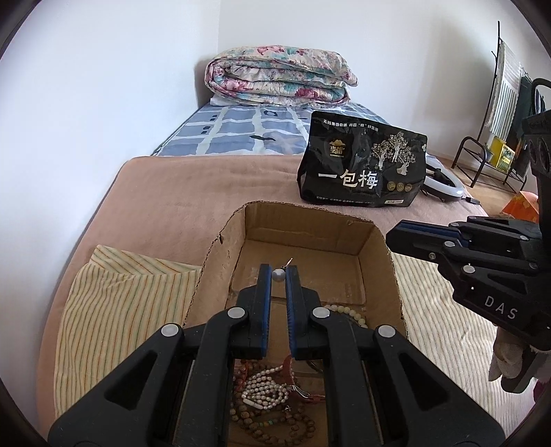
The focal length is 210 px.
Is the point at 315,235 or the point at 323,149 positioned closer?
the point at 315,235

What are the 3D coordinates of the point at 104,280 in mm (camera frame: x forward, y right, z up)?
(202, -220, -75)

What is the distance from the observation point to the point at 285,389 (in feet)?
0.46

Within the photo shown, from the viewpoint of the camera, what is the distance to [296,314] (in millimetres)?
81

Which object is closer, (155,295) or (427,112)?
(155,295)

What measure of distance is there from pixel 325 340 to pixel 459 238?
0.11 meters

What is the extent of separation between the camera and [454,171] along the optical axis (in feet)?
4.59

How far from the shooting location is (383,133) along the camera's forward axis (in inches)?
11.62

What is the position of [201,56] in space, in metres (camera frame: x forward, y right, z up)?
(0.768, -0.368, 0.823)

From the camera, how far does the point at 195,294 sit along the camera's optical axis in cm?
15.3

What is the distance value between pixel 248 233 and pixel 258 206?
4.4 cm

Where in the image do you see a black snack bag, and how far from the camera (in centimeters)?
(362, 165), 31.8 centimeters

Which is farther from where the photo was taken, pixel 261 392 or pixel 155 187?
pixel 155 187

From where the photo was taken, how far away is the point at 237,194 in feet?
1.18

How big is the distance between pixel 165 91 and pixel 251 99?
1.498ft

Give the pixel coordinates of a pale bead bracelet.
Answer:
[348, 312]

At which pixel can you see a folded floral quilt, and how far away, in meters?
(278, 75), 0.820 meters

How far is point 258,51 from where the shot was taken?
723 millimetres

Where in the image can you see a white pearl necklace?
[264, 385]

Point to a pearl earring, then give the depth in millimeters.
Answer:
[278, 274], 125 millimeters

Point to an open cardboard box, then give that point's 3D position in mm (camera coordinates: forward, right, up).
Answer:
(379, 254), at (216, 115, -36)

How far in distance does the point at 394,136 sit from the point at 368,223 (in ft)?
0.60

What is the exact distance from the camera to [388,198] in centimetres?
34.7
